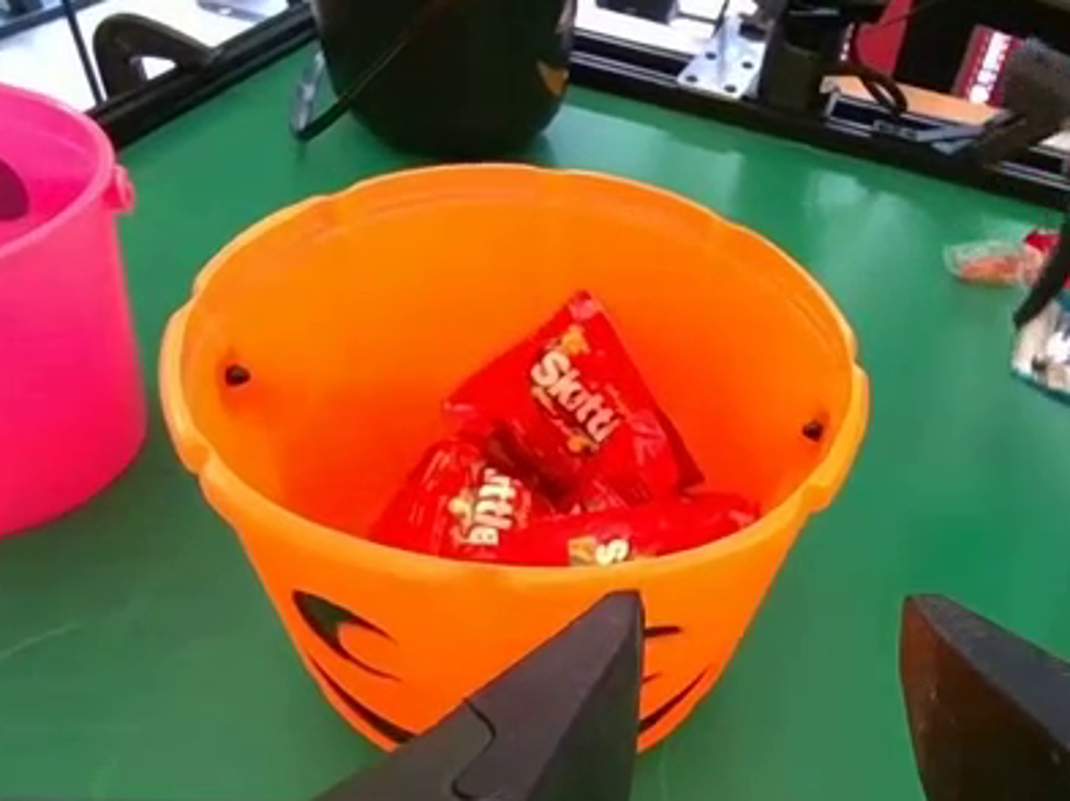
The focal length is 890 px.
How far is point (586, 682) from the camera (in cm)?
7.9
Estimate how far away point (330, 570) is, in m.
0.180
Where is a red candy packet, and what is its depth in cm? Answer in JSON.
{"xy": [466, 502], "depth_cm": 30.7}
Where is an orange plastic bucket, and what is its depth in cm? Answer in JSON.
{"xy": [379, 284], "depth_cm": 27.8}
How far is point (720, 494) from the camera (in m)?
0.294
